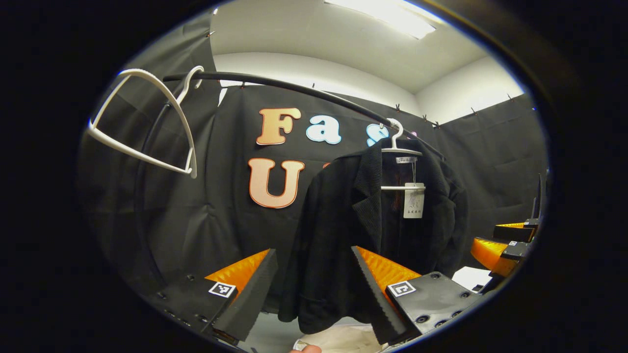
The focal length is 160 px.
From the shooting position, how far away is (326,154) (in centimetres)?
94.1

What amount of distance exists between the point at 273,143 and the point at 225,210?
1.807 feet

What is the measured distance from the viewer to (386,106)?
1.04m

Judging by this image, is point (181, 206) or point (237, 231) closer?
point (181, 206)

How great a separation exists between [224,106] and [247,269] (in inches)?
46.28

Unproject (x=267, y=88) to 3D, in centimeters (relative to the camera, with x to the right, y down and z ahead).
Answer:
(-33.8, -75.5, 94.8)

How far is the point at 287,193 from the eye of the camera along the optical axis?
2.890 feet

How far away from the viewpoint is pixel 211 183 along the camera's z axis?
80.2 cm

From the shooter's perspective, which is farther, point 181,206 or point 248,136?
point 248,136

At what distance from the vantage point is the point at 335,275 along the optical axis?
0.28 meters

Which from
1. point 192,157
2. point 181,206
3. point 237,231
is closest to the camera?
point 192,157

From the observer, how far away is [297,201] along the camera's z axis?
0.88 metres

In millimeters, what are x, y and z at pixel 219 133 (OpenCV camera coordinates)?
(-605, -333, 845)

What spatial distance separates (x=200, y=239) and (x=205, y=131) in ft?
2.44

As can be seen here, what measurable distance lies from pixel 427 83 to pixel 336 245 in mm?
2659

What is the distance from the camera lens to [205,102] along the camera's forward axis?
2.316ft

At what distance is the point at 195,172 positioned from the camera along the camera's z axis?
0.29 metres

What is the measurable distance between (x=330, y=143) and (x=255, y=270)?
934mm

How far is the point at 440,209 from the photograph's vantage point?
227 mm

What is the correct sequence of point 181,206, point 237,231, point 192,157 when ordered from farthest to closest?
point 237,231 → point 181,206 → point 192,157

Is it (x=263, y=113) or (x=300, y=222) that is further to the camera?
(x=263, y=113)

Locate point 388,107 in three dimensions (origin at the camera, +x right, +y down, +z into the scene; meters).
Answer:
(0.609, -0.659, 1.039)

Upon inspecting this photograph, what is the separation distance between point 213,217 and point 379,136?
49.25 inches
